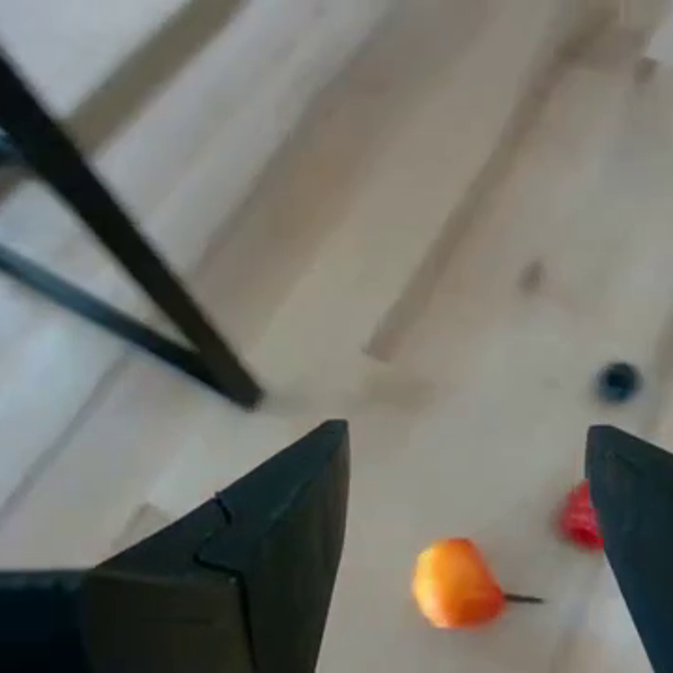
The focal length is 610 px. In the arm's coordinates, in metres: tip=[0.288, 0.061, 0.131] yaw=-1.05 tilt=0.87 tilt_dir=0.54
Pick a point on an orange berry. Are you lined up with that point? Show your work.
Orange berry: pixel (457, 582)
Where the gripper would land if lowered straight down: (452, 560)
Offset right in the picture ≈ 0.002 m
Offset up in the picture ≈ -0.007 m
Picture right, in the arm's axes = (cos(yaw), sin(yaw)) = (cos(-1.05), sin(-1.05)) = (0.498, -0.867)
Picture up, in the arm's axes = (-sin(yaw), cos(yaw)) = (0.867, 0.498)
Move = offset right * picture right + offset up * picture up = 0.002 * (0.498, -0.867) + (-0.007) * (0.867, 0.498) = (-0.005, -0.005) m
New position = tip + move = (0.288, 0.061) + (-0.005, -0.005) = (0.283, 0.056) m
Distance to move = sqrt((-0.005)^2 + (-0.005)^2) = 0.007 m
Lined up (within 0.02 m)? 0.007 < 0.02, so yes
